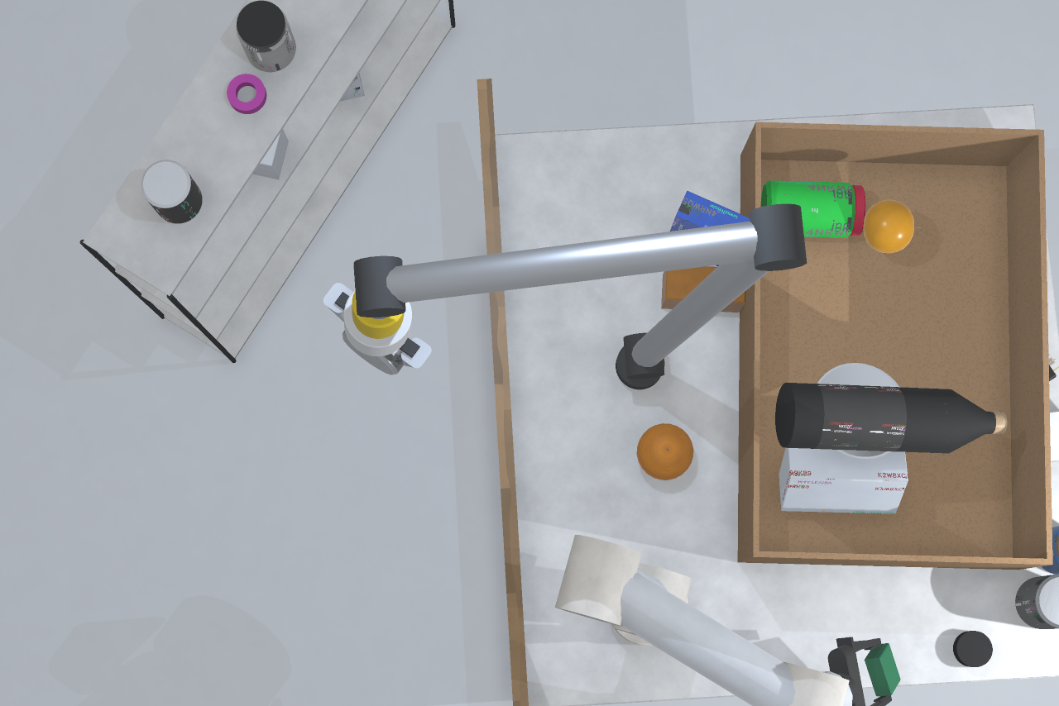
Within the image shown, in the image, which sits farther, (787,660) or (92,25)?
(92,25)

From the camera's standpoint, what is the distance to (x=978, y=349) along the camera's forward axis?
263.5 cm

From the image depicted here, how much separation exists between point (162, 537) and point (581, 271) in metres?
1.710

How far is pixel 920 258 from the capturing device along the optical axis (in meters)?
2.655

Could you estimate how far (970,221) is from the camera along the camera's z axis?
2665 mm

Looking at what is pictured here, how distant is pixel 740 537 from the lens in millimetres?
2557

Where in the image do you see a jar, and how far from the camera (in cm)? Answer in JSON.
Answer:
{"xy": [821, 206], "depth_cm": 258.5}

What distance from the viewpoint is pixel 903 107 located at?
350.0 centimetres

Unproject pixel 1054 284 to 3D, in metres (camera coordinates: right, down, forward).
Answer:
(0.997, -0.130, 3.447)

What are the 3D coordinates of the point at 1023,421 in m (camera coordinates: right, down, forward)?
(0.695, 0.096, 2.550)

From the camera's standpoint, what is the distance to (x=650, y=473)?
255.7 cm

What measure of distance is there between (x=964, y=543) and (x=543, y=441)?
0.618 meters

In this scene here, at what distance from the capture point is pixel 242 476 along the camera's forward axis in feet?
11.079

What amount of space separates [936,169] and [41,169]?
1726mm

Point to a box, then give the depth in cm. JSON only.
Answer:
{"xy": [841, 482], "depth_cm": 250.0}

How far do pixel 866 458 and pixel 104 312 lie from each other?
1586 millimetres

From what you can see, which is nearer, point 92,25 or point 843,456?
point 843,456

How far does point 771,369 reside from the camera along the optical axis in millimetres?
2627

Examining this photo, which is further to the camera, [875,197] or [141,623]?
[141,623]
